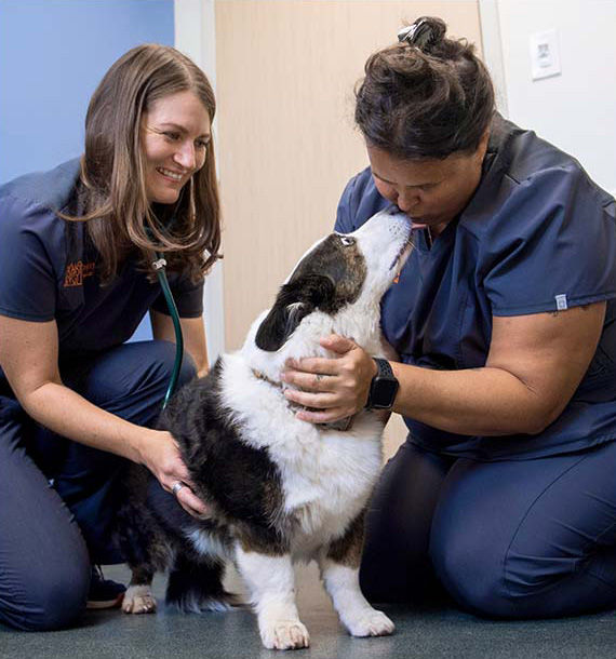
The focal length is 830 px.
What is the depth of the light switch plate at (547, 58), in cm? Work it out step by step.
Endpoints: (541, 31), (546, 78)
Real size ≈ 15.1 cm
Size in pixels = √((546 - 541)² + (78 - 31)²) = 47 px
Distance from the camera = focal length · real size / size in pixels = 830 · 15.1 / 47 = 266.7 cm
